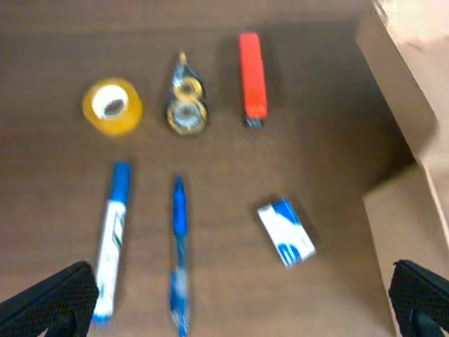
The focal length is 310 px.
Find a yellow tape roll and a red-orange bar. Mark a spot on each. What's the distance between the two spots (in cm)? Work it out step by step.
Yellow tape roll: pixel (112, 106), depth ≈ 31.8 cm
Red-orange bar: pixel (252, 64), depth ≈ 31.0 cm
Gap across the image ≈ 15.2 cm
Depth gap = 31.8 − 31.0 = 0.8 cm
Distance = √(gap across the image² + depth gap²) = √(15.2² + 0.8²) = 15.2 cm
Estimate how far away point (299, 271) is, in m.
0.283
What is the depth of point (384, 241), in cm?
27.4
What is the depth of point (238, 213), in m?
0.298
